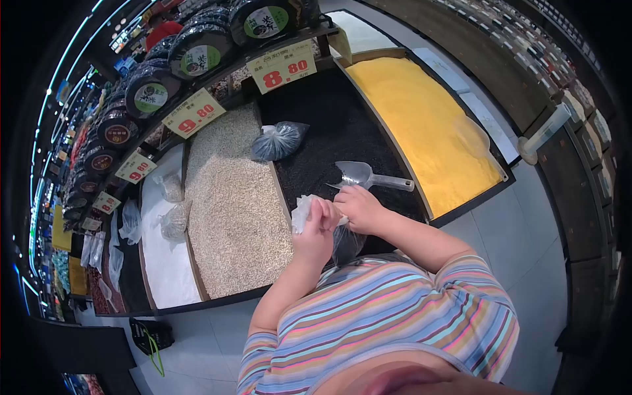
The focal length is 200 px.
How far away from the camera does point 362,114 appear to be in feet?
2.096

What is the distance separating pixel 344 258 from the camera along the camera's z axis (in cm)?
43.5

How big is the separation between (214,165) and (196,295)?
47.9 cm

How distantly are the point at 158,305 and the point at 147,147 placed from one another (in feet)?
2.548

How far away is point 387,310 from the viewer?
0.741ft

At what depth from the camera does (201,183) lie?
25.42 inches

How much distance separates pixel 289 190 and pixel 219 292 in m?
0.425

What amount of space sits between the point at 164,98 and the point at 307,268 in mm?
663

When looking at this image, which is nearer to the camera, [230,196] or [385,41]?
[230,196]

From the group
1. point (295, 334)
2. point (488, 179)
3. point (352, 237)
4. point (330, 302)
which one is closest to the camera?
point (295, 334)

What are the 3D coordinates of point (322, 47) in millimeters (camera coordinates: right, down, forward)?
(14, -651, 651)

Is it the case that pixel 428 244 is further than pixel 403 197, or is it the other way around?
pixel 403 197

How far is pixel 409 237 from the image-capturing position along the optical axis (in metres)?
0.358

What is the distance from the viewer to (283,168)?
2.084ft

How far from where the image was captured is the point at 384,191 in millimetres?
592

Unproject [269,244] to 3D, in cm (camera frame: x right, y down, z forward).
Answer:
(-15.4, 12.4, 60.2)

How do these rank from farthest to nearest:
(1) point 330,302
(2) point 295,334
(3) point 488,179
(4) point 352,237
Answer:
(3) point 488,179 → (4) point 352,237 → (1) point 330,302 → (2) point 295,334

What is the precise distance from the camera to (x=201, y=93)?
50.2cm

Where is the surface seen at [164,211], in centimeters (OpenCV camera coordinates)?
(-64.1, 2.8, 65.6)

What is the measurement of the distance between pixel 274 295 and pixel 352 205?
22.1 cm

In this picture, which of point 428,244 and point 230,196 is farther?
point 230,196

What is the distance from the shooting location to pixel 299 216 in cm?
29.0

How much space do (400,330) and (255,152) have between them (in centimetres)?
60.6
